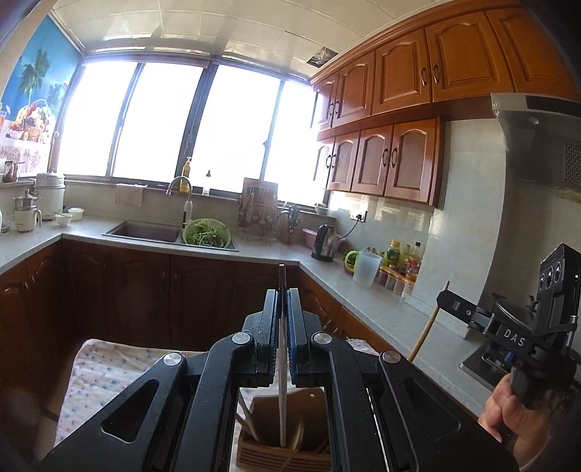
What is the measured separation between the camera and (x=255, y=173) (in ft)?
6.01

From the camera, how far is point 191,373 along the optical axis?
6.4 centimetres

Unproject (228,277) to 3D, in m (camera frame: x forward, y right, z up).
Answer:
(1.188, -0.276, -0.211)

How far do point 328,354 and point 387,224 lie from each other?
148.2 centimetres

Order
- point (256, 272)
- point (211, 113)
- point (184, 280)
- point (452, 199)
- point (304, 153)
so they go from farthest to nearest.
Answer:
1. point (304, 153)
2. point (211, 113)
3. point (256, 272)
4. point (184, 280)
5. point (452, 199)

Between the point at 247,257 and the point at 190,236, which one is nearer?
the point at 247,257

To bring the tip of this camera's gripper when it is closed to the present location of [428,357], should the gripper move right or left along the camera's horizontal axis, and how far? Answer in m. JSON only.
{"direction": "right", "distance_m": 0.447}

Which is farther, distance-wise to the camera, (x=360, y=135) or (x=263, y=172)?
(x=263, y=172)

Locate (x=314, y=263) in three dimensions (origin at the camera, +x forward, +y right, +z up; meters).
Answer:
(1.311, 0.208, -0.148)

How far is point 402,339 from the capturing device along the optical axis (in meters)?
0.59

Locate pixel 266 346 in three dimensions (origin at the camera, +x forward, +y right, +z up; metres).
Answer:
(0.076, -0.005, -0.040)

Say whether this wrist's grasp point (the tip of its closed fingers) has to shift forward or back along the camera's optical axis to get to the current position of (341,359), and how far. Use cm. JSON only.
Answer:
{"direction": "back", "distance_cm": 6.4}

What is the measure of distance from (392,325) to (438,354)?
0.700ft

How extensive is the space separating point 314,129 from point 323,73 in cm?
52.4

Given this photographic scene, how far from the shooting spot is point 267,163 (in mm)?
1845

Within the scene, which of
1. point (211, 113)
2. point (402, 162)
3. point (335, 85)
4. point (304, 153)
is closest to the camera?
point (402, 162)

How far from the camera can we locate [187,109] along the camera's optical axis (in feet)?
5.02

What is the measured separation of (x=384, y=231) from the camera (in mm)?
1388

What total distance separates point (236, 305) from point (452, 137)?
1429 millimetres

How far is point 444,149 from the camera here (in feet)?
2.48

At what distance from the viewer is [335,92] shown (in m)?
1.35

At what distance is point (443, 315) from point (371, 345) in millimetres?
355

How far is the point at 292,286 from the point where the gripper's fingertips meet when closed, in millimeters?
1201

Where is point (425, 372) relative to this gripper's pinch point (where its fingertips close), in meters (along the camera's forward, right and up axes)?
(0.316, 0.413, -0.343)

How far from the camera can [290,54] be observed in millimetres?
1330

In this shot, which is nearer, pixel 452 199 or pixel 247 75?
pixel 452 199

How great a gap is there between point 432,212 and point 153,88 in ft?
7.25
